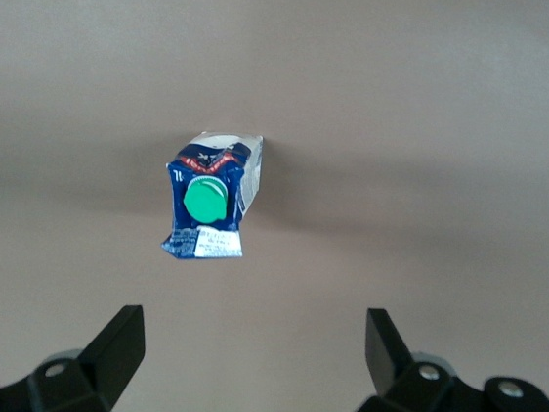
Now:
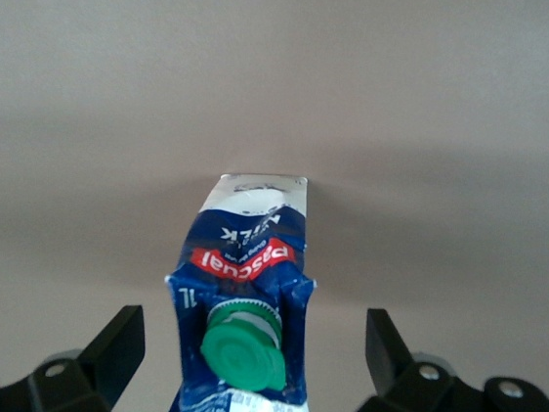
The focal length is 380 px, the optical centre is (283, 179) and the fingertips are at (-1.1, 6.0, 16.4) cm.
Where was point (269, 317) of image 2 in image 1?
[220, 186]
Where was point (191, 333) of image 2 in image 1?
[179, 193]
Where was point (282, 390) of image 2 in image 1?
[224, 220]
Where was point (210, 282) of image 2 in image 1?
[190, 169]
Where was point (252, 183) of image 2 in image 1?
[221, 134]
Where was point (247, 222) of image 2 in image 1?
[215, 151]
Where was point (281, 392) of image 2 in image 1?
[224, 221]
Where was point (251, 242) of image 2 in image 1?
[215, 159]
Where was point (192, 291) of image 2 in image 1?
[180, 172]
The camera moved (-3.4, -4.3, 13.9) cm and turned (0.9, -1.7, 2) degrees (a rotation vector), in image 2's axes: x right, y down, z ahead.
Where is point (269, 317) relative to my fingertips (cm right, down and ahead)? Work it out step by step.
In image 1: (220, 186)
Lens distortion: small
With the camera's turn undone = (220, 186) rotated by (-0.9, 1.7, -2) degrees = (232, 194)
Parallax in y = 194 − 317 = -123 px
Pixels from centre = 194 − 179 = 15 px
Depth = (focal length × move down − pixels from centre × move ahead) ÷ parallax = (380 × (-4.3) − 15 × 13.9) ÷ (-123) = (-1634 − 208.5) ÷ (-123) = -1842.5 ÷ (-123) = 15.0 cm
Right of the camera = (x − centre x) × depth ÷ focal length = (269 − 283) × 15.0 ÷ 380 = -0.6 cm
Down from the camera = (y − centre y) × depth ÷ focal length = (317 − 179) × 15.0 ÷ 380 = 5.4 cm
Offset = (right, down, depth) − fingertips = (-0.6, 5.4, 15.0) − (-1.1, 6.0, 16.4) = (0.5, -0.6, -1.4) cm
Between the fingers? yes
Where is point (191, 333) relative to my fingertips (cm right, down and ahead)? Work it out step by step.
In image 1: (179, 193)
Lens distortion: small
With the camera's turn undone = (179, 193) rotated by (-0.9, 1.7, -2) degrees = (192, 202)
Parallax in y = 202 − 333 = -131 px
Pixels from centre = 202 − 179 = 23 px
Depth = (focal length × move down − pixels from centre × move ahead) ÷ parallax = (380 × (-4.3) − 23 × 13.9) ÷ (-131) = (-1634 − 319.7) ÷ (-131) = -1953.7 ÷ (-131) = 14.9 cm
Right of the camera = (x − centre x) × depth ÷ focal length = (191 − 283) × 14.9 ÷ 380 = -3.6 cm
Down from the camera = (y − centre y) × depth ÷ focal length = (333 − 179) × 14.9 ÷ 380 = 6.0 cm
Offset = (right, down, depth) − fingertips = (-3.6, 6.0, 14.9) − (-1.1, 6.0, 16.4) = (-2.5, 0.0, -1.5) cm
Between the fingers? maybe
